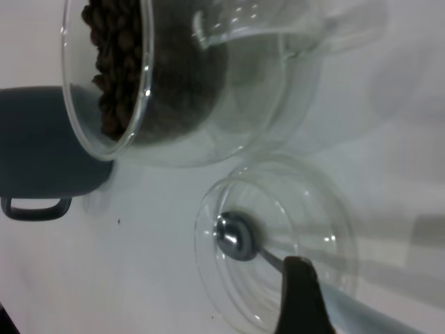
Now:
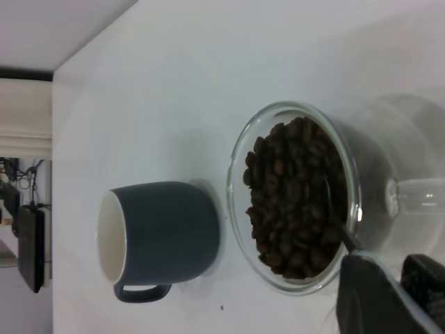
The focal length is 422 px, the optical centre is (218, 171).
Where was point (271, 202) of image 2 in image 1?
[111, 63]
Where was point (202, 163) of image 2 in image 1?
hidden
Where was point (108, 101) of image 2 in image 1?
[15, 18]
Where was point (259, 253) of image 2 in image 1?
[101, 124]
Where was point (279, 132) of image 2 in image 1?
out of view
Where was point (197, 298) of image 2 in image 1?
[98, 217]
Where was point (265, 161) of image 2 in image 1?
[102, 12]
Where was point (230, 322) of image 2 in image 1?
[126, 235]
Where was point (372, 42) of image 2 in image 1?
out of view
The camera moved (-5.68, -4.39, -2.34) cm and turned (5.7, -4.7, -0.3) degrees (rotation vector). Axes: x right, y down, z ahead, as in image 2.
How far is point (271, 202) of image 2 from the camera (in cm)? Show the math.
In image 1: (111, 63)
Lens distortion: small
Without the rotation = (111, 63) rotated by (-5.7, 4.7, 0.3) degrees = (149, 108)
Shift in x = 149 - 271 = -122 px
Pixels from centre = 149 - 218 = -69 px
Depth = (focal length × move right - pixels from centre × move ahead) / shift = (422 × (-5.68) - (-69) × (-2.34)) / (-122) = (-2396.96 - 161.46) / (-122) = -2558.42 / (-122) = 21.0 cm
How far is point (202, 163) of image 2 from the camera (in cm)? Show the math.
In image 1: hidden, so can't triangulate
Depth by eye ≈ 40.2 cm
